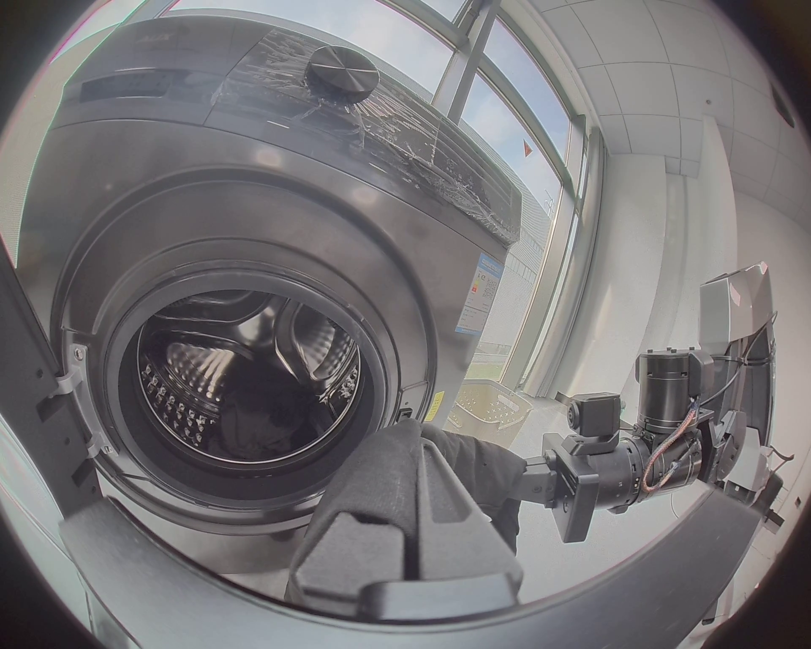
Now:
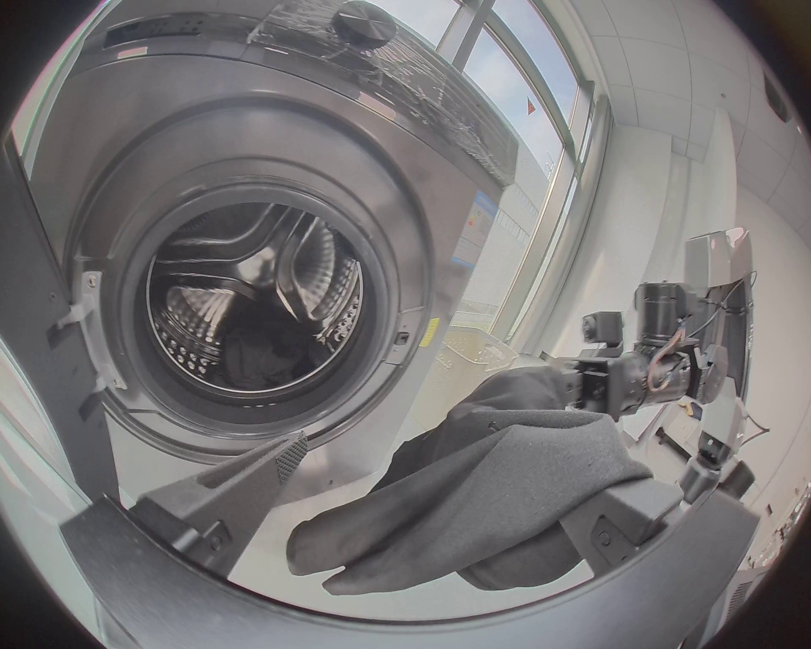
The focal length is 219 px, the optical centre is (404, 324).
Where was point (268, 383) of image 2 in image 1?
[265, 451]
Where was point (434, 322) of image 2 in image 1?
[438, 396]
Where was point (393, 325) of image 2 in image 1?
[393, 403]
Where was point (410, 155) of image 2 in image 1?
[403, 225]
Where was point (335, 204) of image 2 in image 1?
[321, 286]
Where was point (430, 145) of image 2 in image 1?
[425, 211]
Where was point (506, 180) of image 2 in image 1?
[511, 238]
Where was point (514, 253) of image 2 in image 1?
[522, 296]
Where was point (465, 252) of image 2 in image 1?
[470, 320]
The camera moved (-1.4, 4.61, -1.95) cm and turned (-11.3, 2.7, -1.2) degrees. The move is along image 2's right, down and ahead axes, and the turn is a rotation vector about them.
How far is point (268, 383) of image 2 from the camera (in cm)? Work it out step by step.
In image 1: (265, 451)
Lens distortion: too large to triangulate
Estimated depth ≈ 34.3 cm
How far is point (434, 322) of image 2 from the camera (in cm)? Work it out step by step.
In image 1: (438, 396)
Lens distortion: small
Corrected for the turn = (438, 396) rotated by (11.3, -2.7, 1.2) degrees = (425, 351)
Parallax in y = 351 − 322 = 29 px
Pixels from centre = 351 − 324 = 27 px
Depth = (focal length × move down − pixels from centre × move ahead) ÷ parallax = (219 × 4.61 − 27 × (-1.95)) ÷ 29 = (1009.59 − (-52.65)) ÷ 29 = 1062.24 ÷ 29 = 36.6 cm
